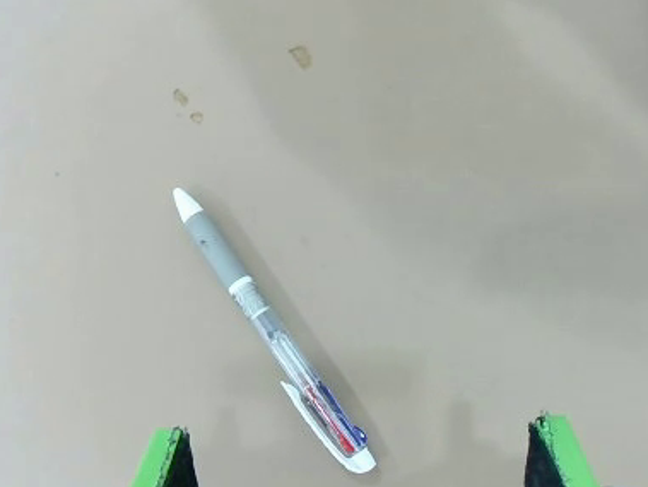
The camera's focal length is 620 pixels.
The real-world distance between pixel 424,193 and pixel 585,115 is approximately 77 mm.
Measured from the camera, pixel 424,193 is 248 mm away.
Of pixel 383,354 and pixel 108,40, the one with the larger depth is pixel 108,40.
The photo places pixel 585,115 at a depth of 242 mm.
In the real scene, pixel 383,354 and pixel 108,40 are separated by 200 mm, point to point.
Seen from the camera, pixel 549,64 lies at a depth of 248 mm.
